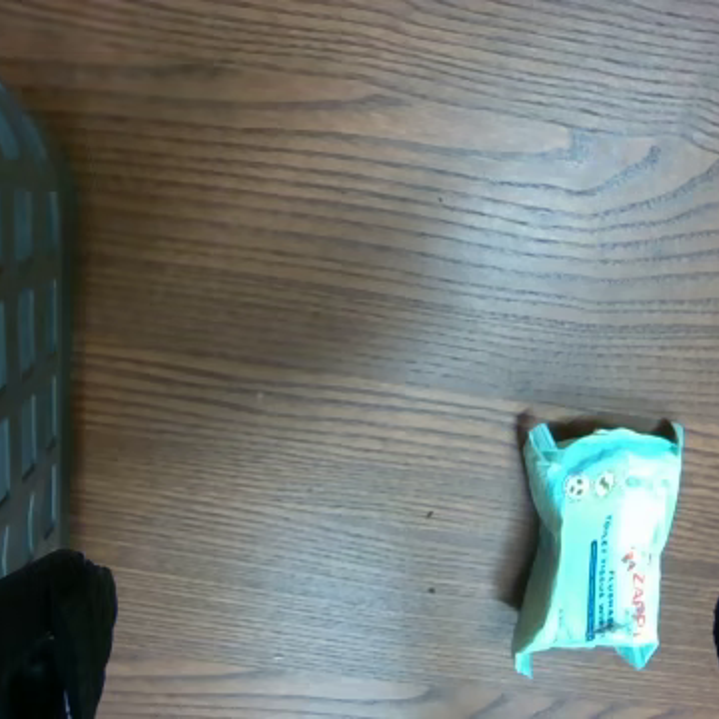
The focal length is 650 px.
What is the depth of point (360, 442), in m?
0.303
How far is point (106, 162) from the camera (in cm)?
26.7
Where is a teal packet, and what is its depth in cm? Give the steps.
Pixel: (602, 476)
Edge pixels: (591, 645), (604, 430)
Size in the image = √((604 − 591)² + (645 − 430)²) = 215 px
Physical size ≈ 10.0 cm
Distance from the camera = focal length × physical size / size in the image = 650 × 10.0 / 215 = 30.2 cm
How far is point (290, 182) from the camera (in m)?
0.272
